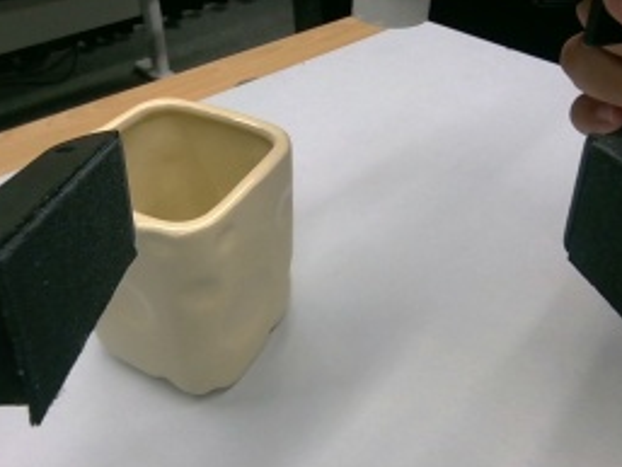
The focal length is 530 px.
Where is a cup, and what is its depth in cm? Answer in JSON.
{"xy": [204, 243], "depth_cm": 18.5}
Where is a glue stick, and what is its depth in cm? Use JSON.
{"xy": [393, 1], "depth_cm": 16.4}
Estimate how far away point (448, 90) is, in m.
0.50
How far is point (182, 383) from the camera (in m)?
0.23
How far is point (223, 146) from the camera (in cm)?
25.2
